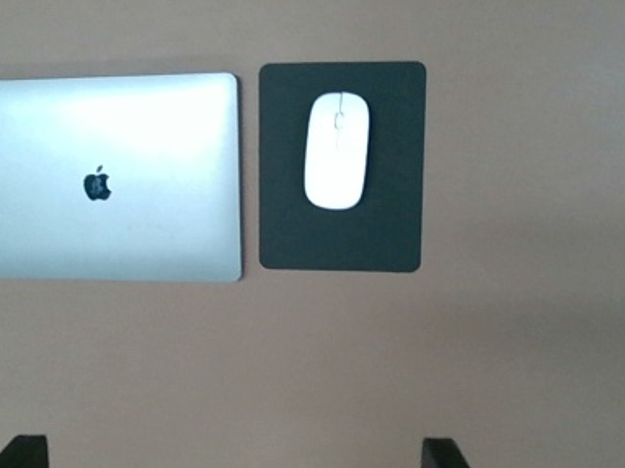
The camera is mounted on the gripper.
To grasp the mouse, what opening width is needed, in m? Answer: Somewhere near 0.06 meters.
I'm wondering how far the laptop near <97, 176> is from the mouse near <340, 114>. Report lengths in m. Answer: Approximately 0.26 meters.
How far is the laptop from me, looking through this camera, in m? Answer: Its depth is about 0.66 meters.
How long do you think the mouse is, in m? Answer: Estimated 0.12 meters.
